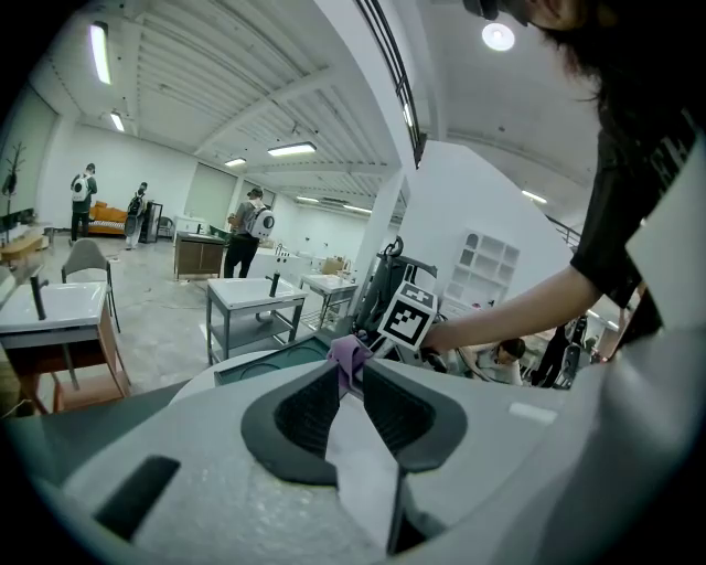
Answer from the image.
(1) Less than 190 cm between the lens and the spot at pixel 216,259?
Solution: No
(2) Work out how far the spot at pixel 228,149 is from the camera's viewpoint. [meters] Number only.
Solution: 3.067
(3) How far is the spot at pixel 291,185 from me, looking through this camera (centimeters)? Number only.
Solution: 504.2
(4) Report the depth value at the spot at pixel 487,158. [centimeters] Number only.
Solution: 352.6
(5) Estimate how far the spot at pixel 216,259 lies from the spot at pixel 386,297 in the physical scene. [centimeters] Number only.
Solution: 294.4
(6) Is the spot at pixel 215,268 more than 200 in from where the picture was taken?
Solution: No
